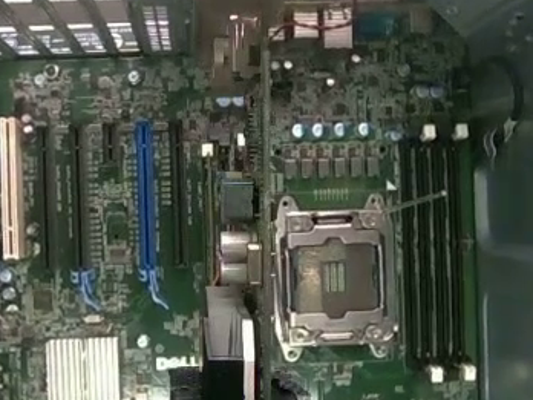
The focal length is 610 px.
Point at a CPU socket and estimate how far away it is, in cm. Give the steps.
Location: (336, 279)
Endpoints: (333, 212), (336, 345)
Span in the image = √((336 − 333)² + (345 − 212)²) = 133 px
True span ≈ 8.3 cm
Depth = focal length × true span ÷ span in the image = 610 × 8.3 ÷ 133 = 38.1 cm
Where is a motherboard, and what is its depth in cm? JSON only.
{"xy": [118, 183], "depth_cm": 37.7}
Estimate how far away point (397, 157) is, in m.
0.380
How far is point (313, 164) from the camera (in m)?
0.378
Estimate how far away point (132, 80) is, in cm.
37.8
